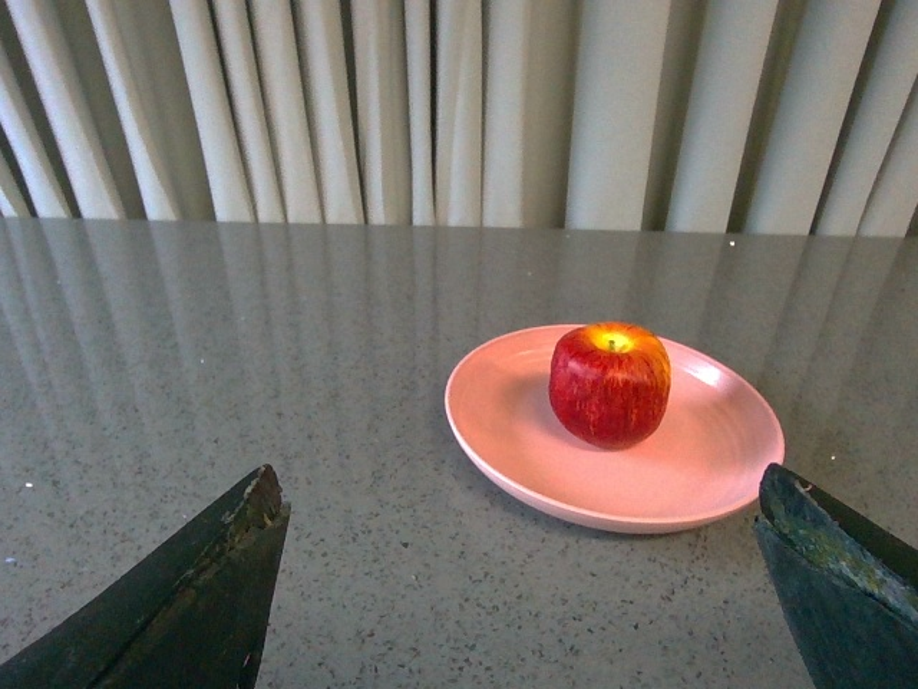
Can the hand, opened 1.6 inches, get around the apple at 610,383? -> no
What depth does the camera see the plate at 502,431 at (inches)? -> I'd estimate 13.8 inches.
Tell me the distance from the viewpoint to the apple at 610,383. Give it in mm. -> 302 millimeters or so.
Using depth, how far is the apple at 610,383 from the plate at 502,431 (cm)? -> Estimated: 7.9 centimeters.
